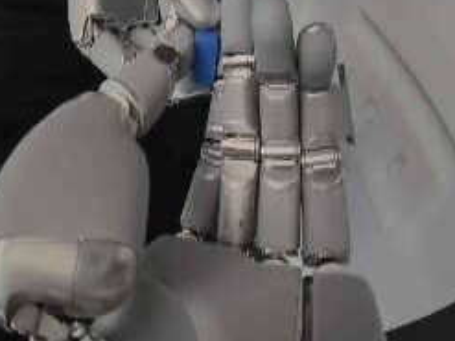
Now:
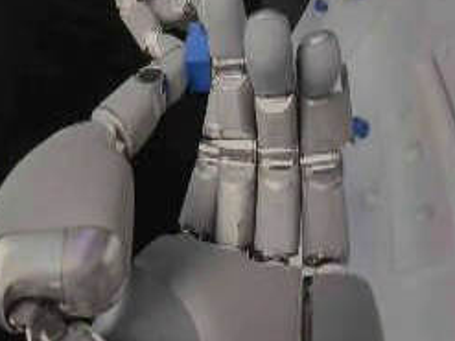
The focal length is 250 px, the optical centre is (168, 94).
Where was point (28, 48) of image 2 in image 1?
out of view
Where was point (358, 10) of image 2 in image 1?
[282, 0]
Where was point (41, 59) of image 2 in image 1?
[0, 152]
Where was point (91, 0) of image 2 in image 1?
[38, 79]
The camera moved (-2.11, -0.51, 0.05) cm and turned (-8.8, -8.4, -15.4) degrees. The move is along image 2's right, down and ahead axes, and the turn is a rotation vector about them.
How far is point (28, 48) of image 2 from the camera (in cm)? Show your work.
Match in image 1: out of view, so can't triangulate
Estimated depth ≈ 86.1 cm
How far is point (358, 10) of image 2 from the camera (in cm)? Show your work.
Match in image 1: (282, 0)
Lens distortion: too large to triangulate
Estimated depth ≈ 21.8 cm
